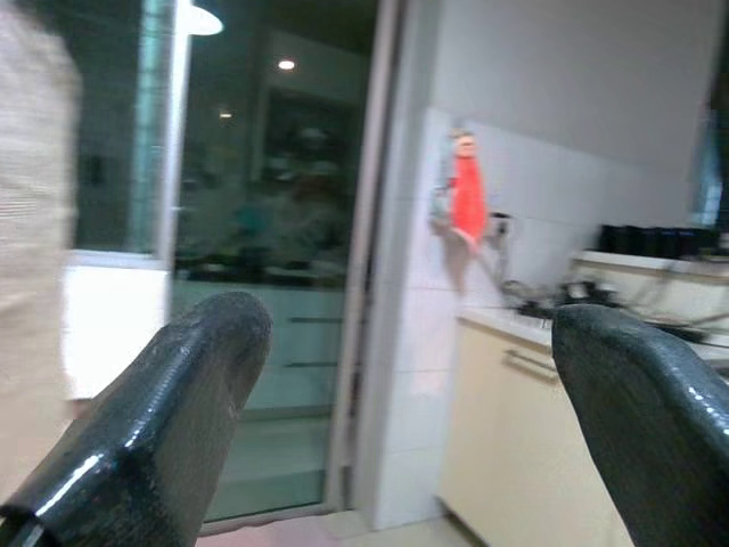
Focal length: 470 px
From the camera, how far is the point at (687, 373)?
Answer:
Its depth is about 6.7 centimeters.
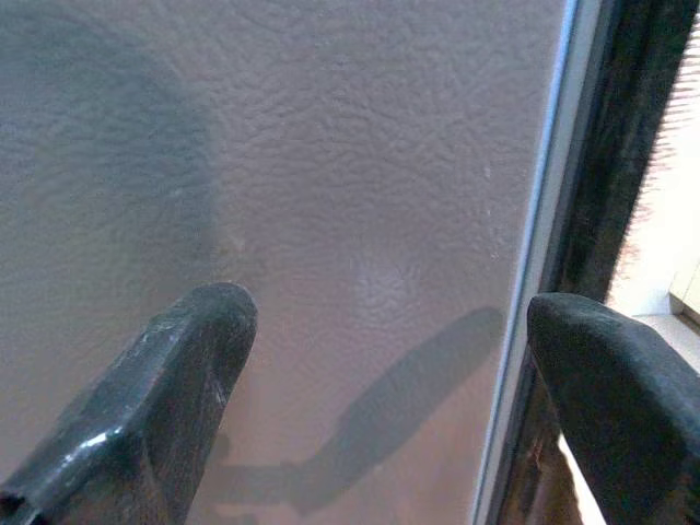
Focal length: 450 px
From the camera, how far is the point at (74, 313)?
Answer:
Its depth is about 12.1 centimeters.
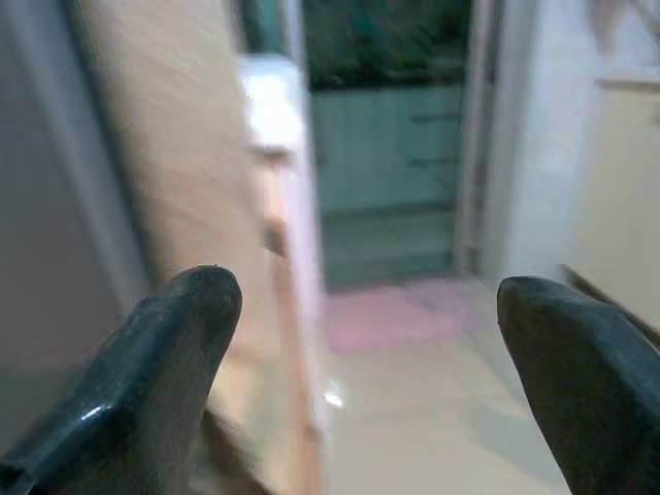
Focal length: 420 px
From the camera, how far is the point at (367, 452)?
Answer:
Its depth is about 96.4 centimeters.
